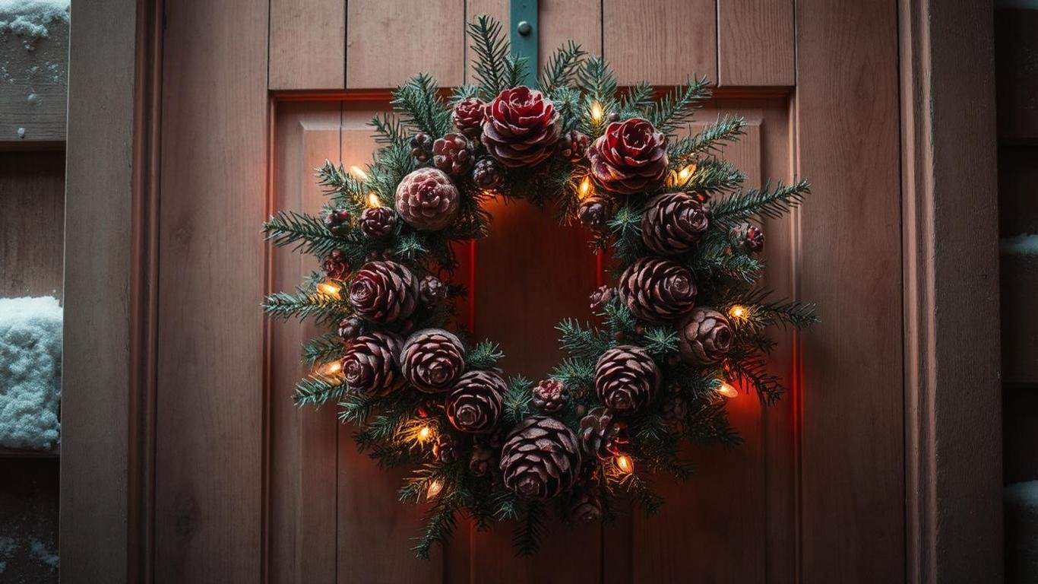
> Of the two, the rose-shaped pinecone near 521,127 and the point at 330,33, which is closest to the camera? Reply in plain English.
In the comparison between the rose-shaped pinecone near 521,127 and the point at 330,33, the closer to the camera is the rose-shaped pinecone near 521,127.
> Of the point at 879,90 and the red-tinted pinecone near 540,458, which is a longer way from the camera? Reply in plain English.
Comparing the red-tinted pinecone near 540,458 and the point at 879,90, the more distant object is the point at 879,90.
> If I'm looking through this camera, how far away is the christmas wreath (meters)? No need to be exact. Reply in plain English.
From where the picture was taken, the christmas wreath is about 0.73 m away.
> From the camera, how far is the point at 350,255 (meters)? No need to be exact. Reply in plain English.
The estimated depth of the point at 350,255 from the camera is 0.78 m.
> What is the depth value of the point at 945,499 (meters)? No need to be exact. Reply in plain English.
The point at 945,499 is at a depth of 0.81 m.
